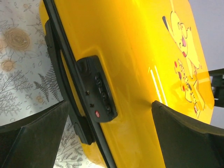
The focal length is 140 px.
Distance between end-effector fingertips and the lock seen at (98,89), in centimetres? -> The lock seen at (98,89) sits 2.0 centimetres from the gripper's fingertips.
